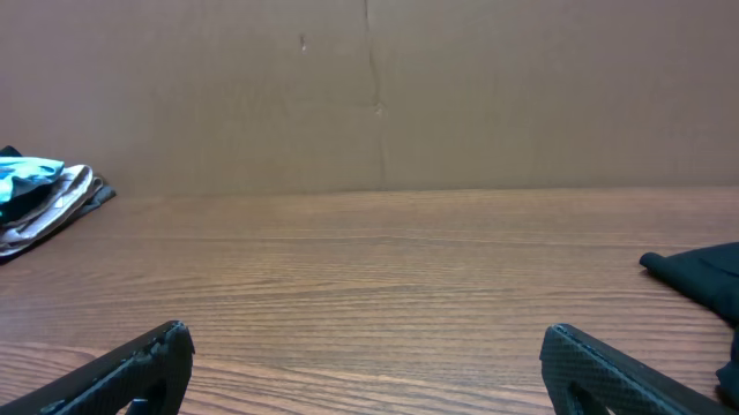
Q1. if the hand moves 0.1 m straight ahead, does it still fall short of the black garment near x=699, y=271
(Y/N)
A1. Y

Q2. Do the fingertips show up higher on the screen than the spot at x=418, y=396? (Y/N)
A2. Y

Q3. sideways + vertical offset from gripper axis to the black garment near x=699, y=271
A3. right 0.317 m; down 0.133 m

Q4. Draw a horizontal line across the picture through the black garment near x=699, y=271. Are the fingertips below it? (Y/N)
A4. Y

